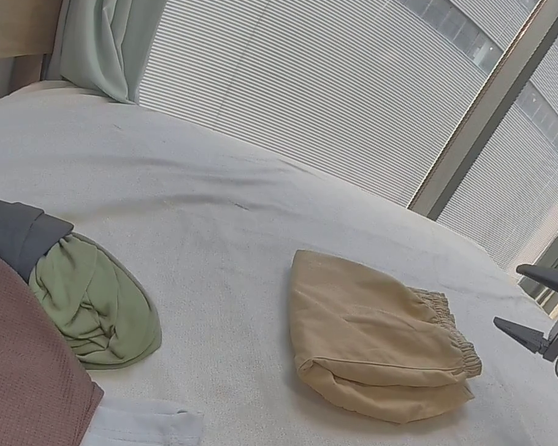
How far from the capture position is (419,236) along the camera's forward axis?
0.994 meters

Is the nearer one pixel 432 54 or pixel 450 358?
pixel 450 358

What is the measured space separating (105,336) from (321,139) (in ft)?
3.845

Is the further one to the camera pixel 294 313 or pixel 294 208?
pixel 294 208

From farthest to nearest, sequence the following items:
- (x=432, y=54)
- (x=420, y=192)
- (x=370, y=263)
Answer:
(x=420, y=192) > (x=432, y=54) > (x=370, y=263)

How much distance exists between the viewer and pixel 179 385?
0.815 feet

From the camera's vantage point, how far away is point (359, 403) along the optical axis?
25.5cm

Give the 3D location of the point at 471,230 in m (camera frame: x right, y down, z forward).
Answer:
(1.000, -0.004, 1.497)

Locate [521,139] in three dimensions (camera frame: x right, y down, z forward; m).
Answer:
(1.129, -0.488, 1.287)

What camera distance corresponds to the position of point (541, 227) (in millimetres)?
1532

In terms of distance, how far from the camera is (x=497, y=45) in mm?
1189

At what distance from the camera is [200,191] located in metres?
0.602

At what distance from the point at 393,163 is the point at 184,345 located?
1312 mm

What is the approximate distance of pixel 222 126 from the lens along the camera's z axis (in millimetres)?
1230

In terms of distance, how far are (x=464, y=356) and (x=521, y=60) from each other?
145.9 centimetres

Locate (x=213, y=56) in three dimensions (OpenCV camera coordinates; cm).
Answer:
(-24.5, -57.9, 112.5)

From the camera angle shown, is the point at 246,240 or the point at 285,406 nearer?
the point at 285,406

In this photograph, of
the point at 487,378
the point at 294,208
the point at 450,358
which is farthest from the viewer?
the point at 294,208

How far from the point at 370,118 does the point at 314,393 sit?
48.19 inches

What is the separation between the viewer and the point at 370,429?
252 millimetres

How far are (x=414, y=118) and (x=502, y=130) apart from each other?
17.32 inches

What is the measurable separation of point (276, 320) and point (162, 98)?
1049 mm

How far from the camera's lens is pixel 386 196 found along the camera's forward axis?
4.777 ft
